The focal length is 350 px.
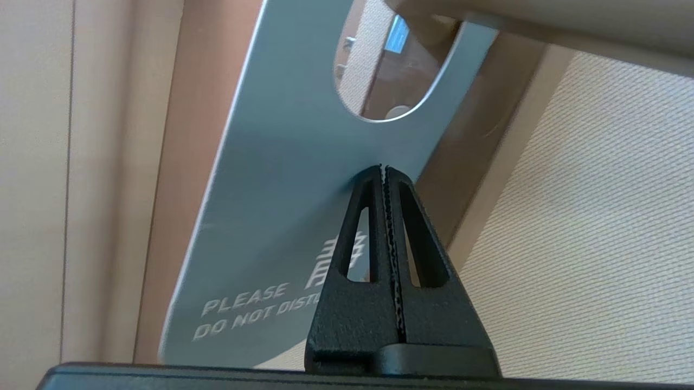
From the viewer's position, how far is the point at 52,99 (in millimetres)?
240

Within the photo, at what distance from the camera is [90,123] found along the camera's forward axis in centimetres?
26.4

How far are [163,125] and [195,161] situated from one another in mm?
55

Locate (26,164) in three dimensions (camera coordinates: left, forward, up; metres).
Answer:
(0.233, 0.251, 0.024)

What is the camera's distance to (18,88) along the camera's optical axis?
226mm

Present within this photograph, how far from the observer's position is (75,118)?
0.255 metres

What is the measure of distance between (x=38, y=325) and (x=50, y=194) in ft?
0.486

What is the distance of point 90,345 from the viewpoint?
38.5 cm

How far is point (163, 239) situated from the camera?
371 mm

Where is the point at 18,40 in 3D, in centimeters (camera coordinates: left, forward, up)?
(20.3, 21.4, 9.6)

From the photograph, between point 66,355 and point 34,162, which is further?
point 66,355

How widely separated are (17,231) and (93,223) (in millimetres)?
50

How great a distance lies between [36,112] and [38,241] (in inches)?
4.47

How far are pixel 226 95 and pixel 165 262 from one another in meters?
0.219

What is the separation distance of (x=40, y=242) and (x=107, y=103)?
5.22 inches

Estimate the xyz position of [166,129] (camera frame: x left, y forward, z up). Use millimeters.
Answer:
(172, 328, 64)

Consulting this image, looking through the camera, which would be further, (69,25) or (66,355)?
(66,355)

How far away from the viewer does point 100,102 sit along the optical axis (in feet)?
0.855

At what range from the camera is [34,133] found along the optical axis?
244 mm

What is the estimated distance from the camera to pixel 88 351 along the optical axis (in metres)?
0.387
